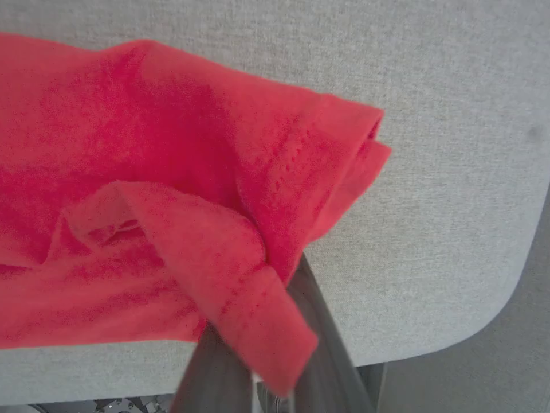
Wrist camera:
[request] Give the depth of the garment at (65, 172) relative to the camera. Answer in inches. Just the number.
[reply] 4.2
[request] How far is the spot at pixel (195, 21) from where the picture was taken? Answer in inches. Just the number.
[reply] 4.3
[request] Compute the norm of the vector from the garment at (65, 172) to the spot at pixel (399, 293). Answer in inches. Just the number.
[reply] 7.6
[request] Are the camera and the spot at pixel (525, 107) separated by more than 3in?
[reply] yes
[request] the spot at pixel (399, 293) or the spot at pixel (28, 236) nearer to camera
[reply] spot at pixel (28, 236)
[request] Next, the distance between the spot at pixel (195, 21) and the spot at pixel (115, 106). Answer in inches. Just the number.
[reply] 1.8
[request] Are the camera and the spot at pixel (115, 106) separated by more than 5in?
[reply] no
